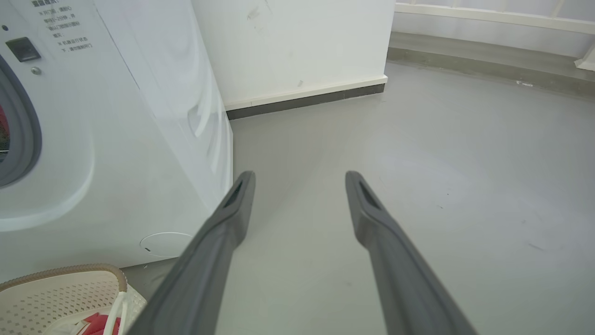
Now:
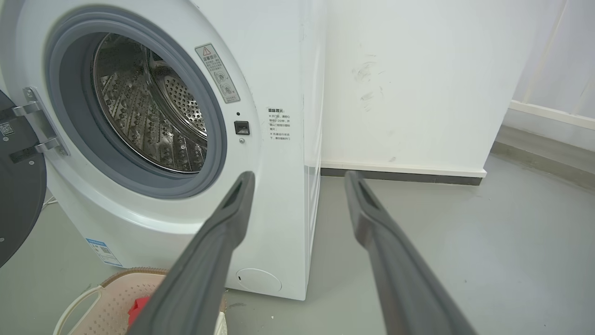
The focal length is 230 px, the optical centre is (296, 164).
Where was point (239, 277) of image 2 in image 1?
[146, 248]
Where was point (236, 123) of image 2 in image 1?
[10, 43]
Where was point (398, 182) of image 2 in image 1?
[311, 107]
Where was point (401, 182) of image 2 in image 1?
[313, 106]
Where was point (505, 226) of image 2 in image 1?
[407, 122]
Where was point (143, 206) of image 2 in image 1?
out of view
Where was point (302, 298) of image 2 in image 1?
hidden
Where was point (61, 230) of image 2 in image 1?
out of view
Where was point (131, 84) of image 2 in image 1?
out of view
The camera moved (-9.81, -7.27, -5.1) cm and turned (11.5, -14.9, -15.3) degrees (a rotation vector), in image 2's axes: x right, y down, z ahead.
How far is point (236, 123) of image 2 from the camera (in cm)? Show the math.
In image 1: (10, 43)
Lens distortion: too large to triangulate
Estimated depth ≈ 35.8 cm
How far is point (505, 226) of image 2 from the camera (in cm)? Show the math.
In image 1: (407, 122)
Lens distortion: too large to triangulate
Estimated depth ≈ 78.5 cm
